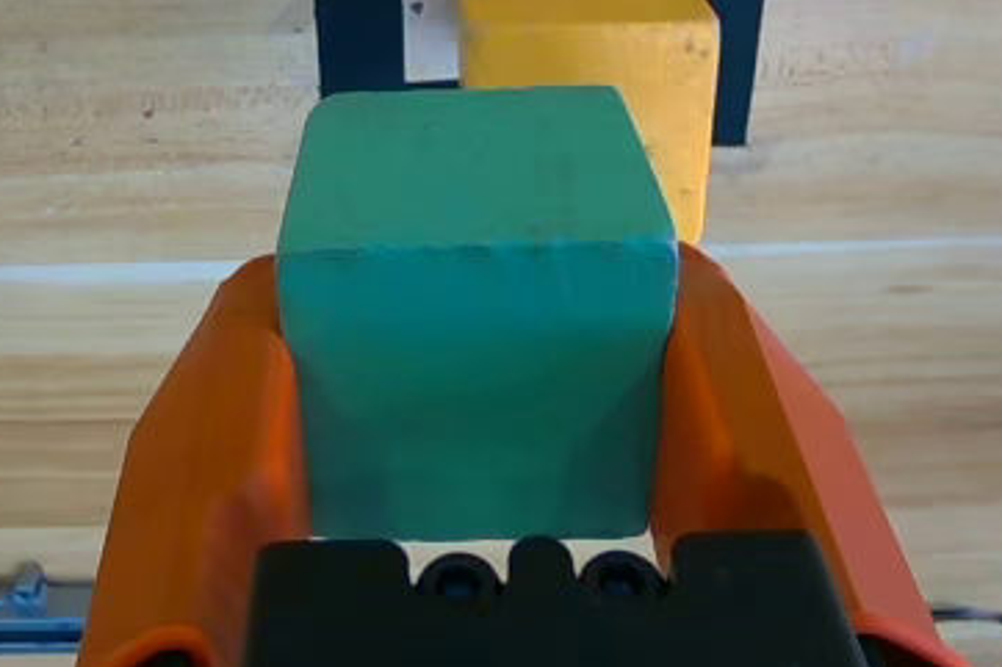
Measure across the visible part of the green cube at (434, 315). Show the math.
Physical size ≈ 4.1 cm
Edges: (281, 318), (674, 311)
Apparent size = √((674 − 281)² + (318 − 311)²) = 393 px
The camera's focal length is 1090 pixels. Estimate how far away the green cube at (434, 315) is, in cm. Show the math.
Depth = focal length × physical size ÷ apparent size = 1090 × 4.1 ÷ 393 = 11.4 cm
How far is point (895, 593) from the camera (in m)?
0.089
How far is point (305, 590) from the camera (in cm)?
7.5
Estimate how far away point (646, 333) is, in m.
0.114
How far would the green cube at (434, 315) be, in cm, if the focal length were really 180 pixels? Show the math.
Depth = focal length × physical size ÷ apparent size = 180 × 4.1 ÷ 393 = 1.9 cm
